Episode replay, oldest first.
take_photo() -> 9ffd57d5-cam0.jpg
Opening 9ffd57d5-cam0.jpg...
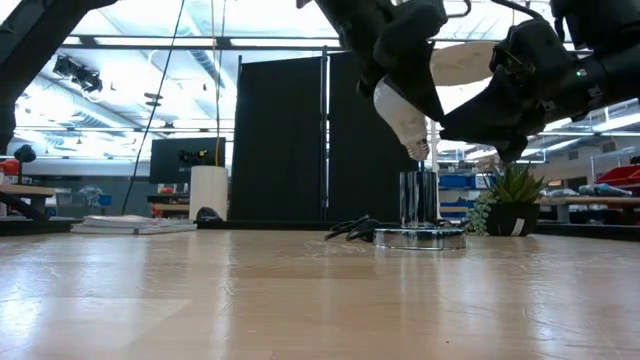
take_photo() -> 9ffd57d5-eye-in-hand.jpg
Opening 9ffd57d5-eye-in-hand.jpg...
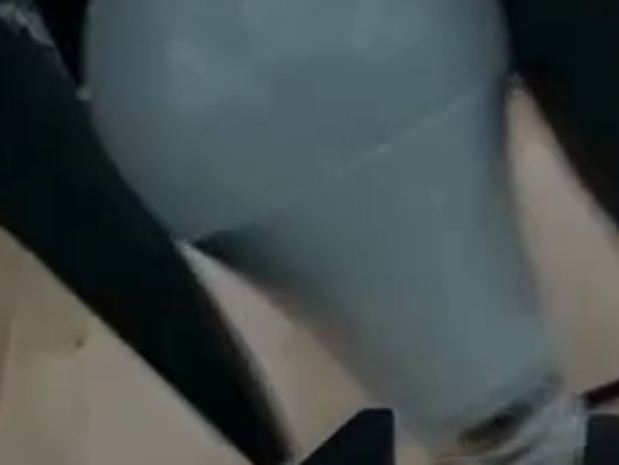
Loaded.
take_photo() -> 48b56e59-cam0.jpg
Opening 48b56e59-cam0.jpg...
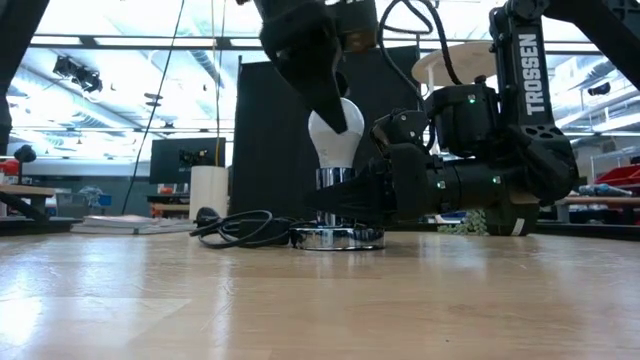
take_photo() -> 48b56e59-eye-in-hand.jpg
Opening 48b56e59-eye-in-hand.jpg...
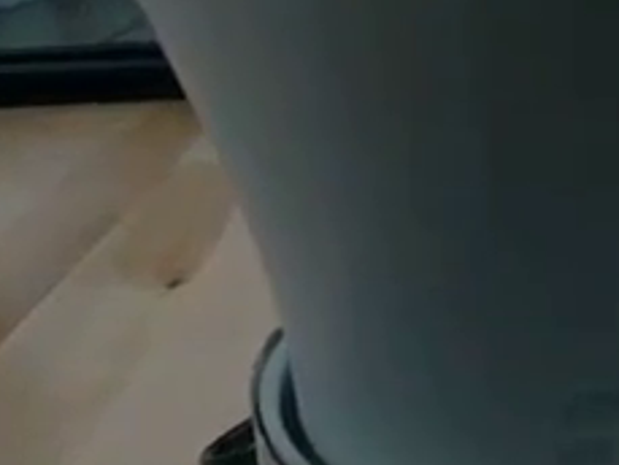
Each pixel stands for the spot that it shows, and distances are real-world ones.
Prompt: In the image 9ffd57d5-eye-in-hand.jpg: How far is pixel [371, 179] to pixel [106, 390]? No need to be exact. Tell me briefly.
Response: Close to 12 in.

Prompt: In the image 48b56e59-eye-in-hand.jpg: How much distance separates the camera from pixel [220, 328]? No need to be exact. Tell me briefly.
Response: About 10 in.

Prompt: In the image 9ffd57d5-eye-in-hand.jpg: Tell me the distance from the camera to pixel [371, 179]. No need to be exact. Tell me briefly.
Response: About 4 in.

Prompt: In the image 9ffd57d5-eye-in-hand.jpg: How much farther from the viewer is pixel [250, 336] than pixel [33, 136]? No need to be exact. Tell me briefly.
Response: Approximately 11 in.

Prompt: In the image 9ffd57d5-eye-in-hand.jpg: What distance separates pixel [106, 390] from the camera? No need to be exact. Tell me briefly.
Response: The camera is 15 in from pixel [106, 390].

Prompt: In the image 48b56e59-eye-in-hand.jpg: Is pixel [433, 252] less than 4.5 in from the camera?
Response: yes

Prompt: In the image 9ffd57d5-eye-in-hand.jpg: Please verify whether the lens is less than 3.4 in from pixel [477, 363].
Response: no

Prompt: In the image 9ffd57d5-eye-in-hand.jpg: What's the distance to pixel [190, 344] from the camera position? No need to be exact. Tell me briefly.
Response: 4 in.

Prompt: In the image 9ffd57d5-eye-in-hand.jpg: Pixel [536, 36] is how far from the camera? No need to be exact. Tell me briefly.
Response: 4 in.

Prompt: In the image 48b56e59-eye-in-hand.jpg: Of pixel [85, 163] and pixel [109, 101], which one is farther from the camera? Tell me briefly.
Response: Pixel [109, 101].

